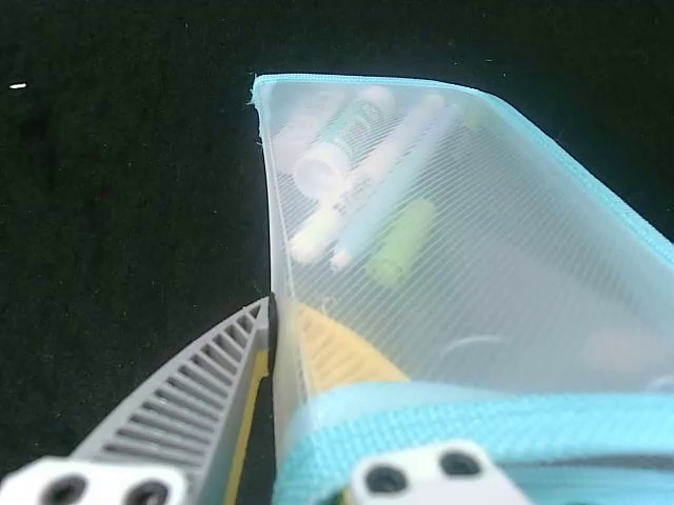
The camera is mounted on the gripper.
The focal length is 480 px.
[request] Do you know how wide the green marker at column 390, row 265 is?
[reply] About 1.7 cm
